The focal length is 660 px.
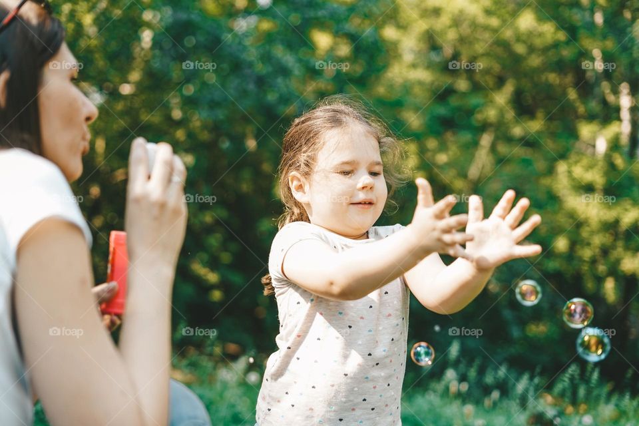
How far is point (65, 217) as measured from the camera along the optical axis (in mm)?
1020

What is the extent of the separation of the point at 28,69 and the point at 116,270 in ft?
1.74

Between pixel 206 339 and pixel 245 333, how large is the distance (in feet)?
1.96

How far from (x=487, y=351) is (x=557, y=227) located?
5.99 ft

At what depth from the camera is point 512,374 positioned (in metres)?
6.35

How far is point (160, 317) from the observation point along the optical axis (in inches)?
43.6

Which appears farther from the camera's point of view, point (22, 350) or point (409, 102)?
point (409, 102)

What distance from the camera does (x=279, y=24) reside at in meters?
7.00

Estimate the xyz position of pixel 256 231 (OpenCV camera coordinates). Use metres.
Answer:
(-0.72, 0.21, 7.62)

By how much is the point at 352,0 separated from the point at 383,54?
763 millimetres

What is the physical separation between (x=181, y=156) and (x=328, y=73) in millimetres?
1809

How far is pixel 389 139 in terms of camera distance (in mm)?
2471

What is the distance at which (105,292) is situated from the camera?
1.48m

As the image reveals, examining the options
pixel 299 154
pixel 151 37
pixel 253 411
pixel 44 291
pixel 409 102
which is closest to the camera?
pixel 44 291

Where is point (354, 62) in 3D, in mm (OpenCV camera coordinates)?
(392, -1683, 7418)

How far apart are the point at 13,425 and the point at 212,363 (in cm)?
492

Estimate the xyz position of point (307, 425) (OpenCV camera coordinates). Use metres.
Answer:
(-0.03, 0.60, 1.85)

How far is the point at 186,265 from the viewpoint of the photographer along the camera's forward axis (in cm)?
718

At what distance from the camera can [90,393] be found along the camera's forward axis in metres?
1.00

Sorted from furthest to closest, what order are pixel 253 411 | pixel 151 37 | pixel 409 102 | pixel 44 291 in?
pixel 409 102, pixel 151 37, pixel 253 411, pixel 44 291

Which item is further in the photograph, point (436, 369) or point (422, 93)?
point (422, 93)

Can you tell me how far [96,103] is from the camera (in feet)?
21.5

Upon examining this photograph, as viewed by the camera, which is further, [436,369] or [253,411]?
[436,369]
